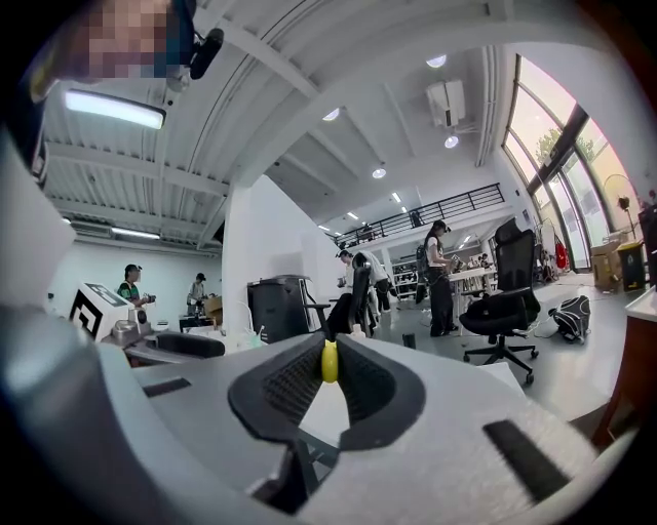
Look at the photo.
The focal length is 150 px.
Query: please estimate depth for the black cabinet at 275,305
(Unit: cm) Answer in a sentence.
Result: The black cabinet at 275,305 sits 148.9 cm from the camera.
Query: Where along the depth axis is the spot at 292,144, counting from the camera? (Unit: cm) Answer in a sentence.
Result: Measured from the camera, the spot at 292,144 is 138.6 cm away.
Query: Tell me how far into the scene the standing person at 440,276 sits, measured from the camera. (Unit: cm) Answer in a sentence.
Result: The standing person at 440,276 has a depth from the camera of 185.1 cm.
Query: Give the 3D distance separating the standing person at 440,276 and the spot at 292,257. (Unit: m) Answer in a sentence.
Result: The direct distance between the standing person at 440,276 and the spot at 292,257 works out to 2.802 m.
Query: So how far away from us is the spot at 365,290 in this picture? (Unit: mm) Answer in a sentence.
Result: Along the camera's viewing axis, the spot at 365,290 is 1399 mm out.
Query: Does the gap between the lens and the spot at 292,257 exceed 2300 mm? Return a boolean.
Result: True
